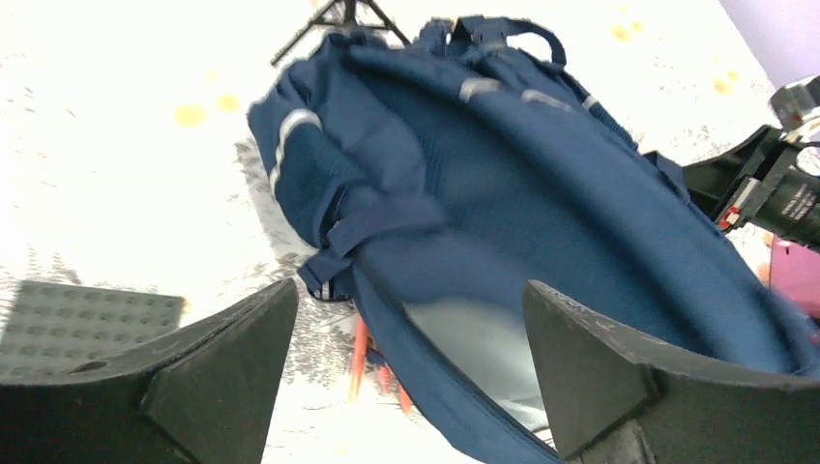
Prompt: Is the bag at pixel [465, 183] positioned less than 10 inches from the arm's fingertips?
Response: Yes.

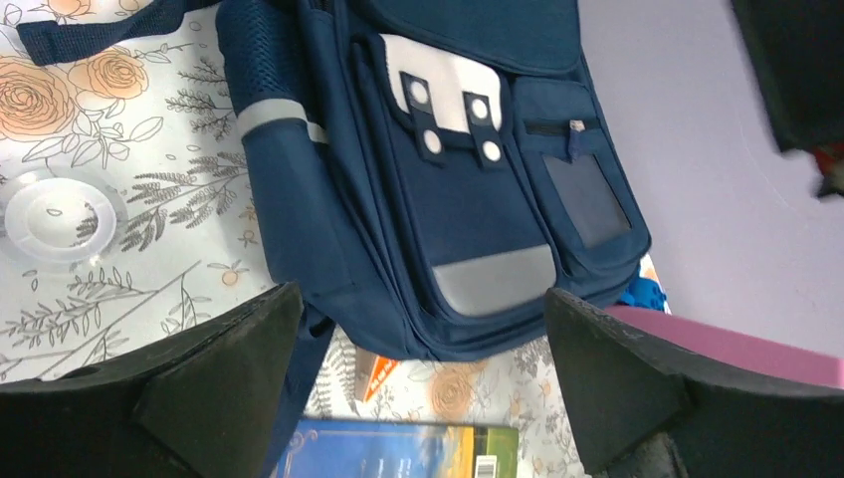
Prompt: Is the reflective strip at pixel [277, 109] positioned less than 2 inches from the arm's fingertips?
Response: No.

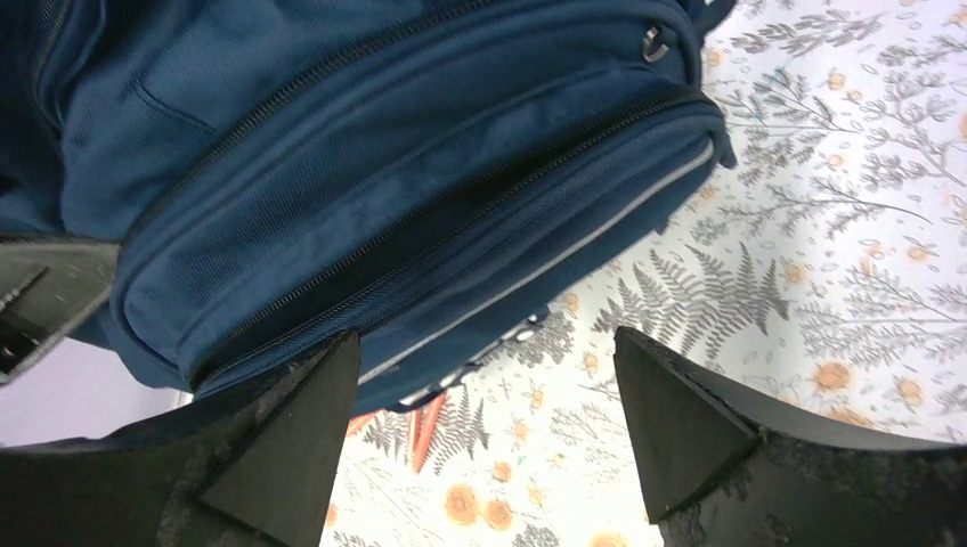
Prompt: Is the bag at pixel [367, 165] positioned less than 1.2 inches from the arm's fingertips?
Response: No.

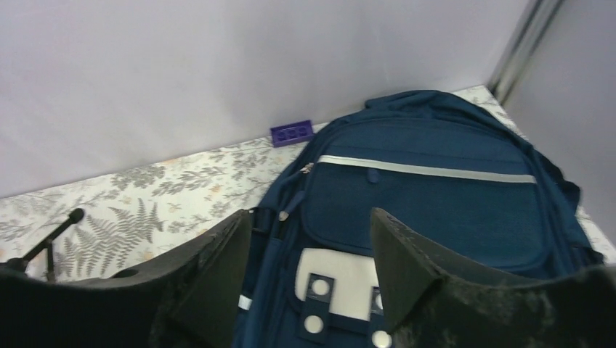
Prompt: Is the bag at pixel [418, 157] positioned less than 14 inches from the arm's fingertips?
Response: Yes.

